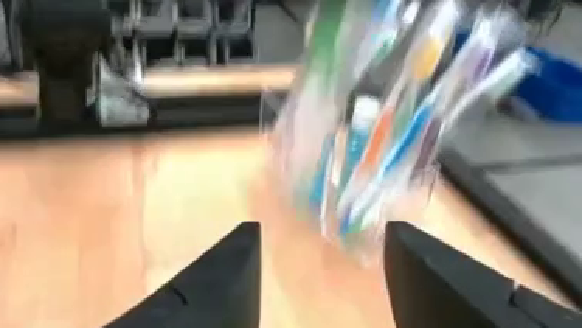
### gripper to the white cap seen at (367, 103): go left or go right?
right

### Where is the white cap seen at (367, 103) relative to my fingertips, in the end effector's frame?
right 6.3 cm, down 4.8 cm, forward 30.0 cm

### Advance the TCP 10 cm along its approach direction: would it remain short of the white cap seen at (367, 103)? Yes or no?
yes

